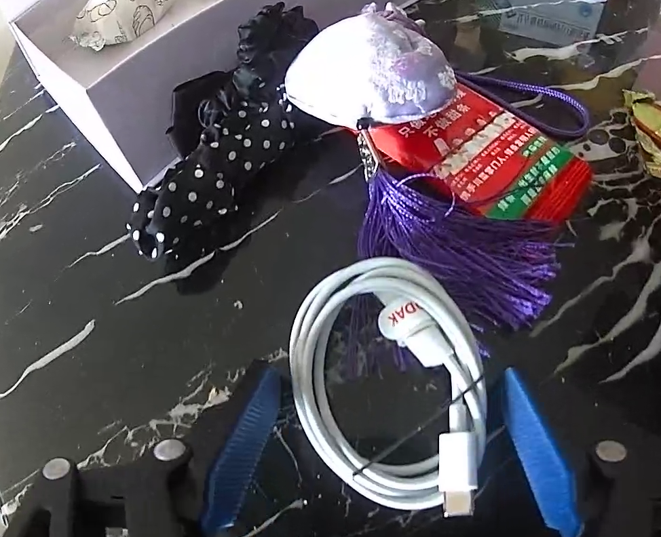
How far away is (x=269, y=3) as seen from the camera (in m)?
0.161

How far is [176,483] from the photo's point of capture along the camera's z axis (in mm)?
70

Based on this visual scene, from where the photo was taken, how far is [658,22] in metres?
0.222

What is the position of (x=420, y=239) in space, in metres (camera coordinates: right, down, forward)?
(0.030, -0.010, 0.135)

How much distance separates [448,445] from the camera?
0.098 meters

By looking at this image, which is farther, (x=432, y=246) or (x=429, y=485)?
(x=432, y=246)

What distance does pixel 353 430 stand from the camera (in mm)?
122

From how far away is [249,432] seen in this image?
94 millimetres

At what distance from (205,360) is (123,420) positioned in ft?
0.132

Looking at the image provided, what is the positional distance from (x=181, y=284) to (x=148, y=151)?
0.202 feet

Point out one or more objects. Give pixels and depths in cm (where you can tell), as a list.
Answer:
- polka-dot cloth (214, 149): 14.8 cm
- lavender sachet (370, 74): 13.7 cm
- purple tassel (465, 243): 13.3 cm
- black marble table (79, 305): 15.4 cm
- coiled white cable (305, 366)
- red packet (493, 149): 15.2 cm

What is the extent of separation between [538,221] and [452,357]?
6.3cm

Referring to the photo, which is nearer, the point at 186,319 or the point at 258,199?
the point at 186,319

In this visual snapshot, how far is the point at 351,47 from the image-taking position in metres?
0.141

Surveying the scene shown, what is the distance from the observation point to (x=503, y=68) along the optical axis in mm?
194

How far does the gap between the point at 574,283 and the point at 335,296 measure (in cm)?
8.7

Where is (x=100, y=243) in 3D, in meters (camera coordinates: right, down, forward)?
(-0.104, -0.010, 0.168)
